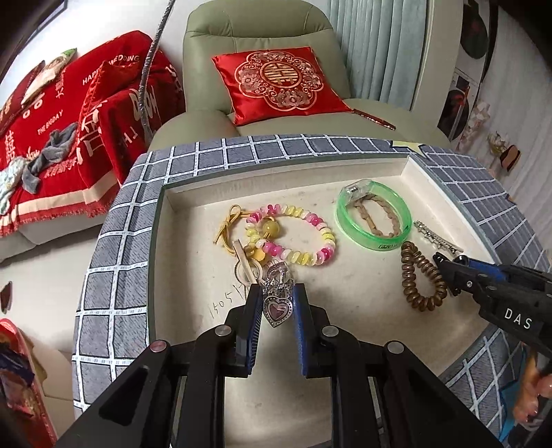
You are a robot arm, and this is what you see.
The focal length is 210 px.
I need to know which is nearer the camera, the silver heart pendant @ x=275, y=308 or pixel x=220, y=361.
pixel x=220, y=361
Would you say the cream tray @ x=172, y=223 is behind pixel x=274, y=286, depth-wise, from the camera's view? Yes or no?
Yes
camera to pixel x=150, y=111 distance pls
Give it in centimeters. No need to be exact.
Close to 67 cm.
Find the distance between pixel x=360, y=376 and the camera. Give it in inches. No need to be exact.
It's roughly 2 in from the lens.
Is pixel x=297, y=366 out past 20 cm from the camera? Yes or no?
No
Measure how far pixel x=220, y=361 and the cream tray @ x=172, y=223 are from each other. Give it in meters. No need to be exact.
Somewhere around 0.15 m.
